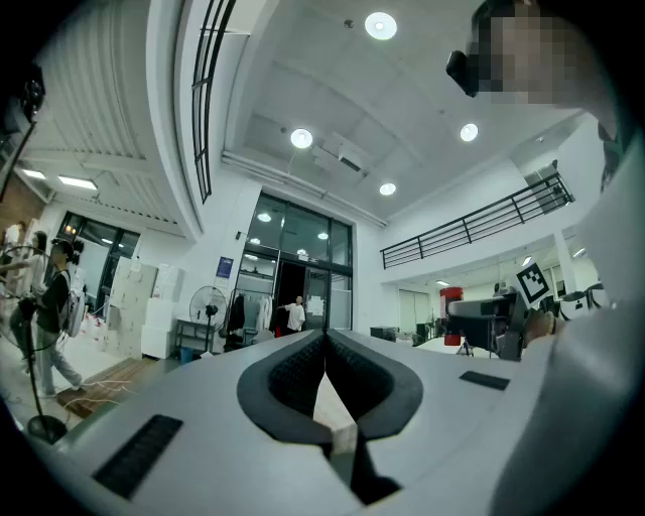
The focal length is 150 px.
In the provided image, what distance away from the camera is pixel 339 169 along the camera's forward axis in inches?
174.12

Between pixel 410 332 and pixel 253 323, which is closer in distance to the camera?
pixel 253 323

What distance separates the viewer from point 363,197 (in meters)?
6.290

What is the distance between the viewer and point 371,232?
6.355 m

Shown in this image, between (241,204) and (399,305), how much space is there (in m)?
7.106

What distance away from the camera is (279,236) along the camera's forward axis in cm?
454.0

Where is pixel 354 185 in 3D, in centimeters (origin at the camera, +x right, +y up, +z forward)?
(121.8, 288.2, 573.4)

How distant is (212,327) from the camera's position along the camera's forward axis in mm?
2502

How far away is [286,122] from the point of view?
3.521 m

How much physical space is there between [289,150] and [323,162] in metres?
1.270

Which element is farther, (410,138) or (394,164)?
(394,164)

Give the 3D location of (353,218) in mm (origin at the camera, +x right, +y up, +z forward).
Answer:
(1181, 1585, 5971)

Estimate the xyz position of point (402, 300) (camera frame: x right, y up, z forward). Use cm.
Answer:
(369.3, -204.8, 654.9)

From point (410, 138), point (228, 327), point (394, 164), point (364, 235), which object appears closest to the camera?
point (228, 327)

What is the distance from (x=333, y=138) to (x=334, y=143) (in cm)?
15.8

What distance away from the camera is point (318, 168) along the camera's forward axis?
5026 mm

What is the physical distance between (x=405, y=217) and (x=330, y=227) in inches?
130.24

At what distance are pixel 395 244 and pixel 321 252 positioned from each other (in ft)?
9.904

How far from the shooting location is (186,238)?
2.774 meters

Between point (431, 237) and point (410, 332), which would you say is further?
point (410, 332)

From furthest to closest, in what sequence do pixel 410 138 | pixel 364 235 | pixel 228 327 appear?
pixel 364 235, pixel 410 138, pixel 228 327

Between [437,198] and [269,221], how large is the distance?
625.1cm

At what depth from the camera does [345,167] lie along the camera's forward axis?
431.5 centimetres
